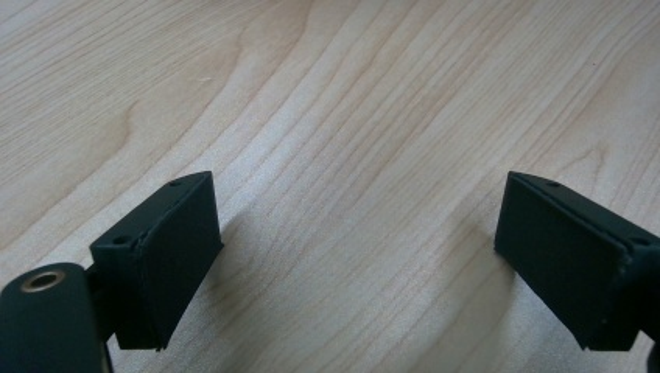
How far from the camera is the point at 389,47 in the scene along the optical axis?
0.135m

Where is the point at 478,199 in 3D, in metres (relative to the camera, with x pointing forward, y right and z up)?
(0.107, 0.047, -0.004)

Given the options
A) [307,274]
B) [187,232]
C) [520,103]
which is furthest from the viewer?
[520,103]

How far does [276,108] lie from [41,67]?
0.096 meters

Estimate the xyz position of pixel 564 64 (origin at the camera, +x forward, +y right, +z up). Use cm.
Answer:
(13.1, 9.2, 4.8)

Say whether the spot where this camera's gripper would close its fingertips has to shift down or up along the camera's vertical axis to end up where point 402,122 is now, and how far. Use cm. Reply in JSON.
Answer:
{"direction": "up", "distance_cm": 3.0}

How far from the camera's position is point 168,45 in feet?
0.447

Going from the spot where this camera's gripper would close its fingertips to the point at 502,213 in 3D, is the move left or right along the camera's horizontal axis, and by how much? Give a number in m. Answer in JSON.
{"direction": "right", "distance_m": 0.036}

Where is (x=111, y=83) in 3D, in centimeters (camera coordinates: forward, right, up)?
(12.8, -8.3, 4.0)

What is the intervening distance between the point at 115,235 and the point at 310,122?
7.3cm

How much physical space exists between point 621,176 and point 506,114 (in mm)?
41

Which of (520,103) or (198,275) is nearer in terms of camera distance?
(198,275)

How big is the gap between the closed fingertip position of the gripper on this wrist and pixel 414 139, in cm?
3.1

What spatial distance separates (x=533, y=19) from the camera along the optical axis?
0.142 metres

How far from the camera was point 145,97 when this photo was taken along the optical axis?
12.5cm

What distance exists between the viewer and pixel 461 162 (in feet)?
0.370

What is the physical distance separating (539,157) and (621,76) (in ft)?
0.179

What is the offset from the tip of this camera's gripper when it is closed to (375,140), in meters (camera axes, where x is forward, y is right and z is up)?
(0.003, 0.006, 0.023)

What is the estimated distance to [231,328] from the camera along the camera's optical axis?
0.091 meters

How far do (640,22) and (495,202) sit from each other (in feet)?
0.370

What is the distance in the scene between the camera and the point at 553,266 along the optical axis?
2.71 inches

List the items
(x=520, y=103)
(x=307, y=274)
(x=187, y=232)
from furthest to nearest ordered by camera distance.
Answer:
(x=520, y=103)
(x=307, y=274)
(x=187, y=232)

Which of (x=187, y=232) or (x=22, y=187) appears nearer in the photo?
(x=187, y=232)

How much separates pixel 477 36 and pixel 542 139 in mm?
52

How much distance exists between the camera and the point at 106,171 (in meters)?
0.111

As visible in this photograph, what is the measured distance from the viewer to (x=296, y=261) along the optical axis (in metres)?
0.099

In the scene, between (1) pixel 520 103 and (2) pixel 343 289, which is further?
(1) pixel 520 103
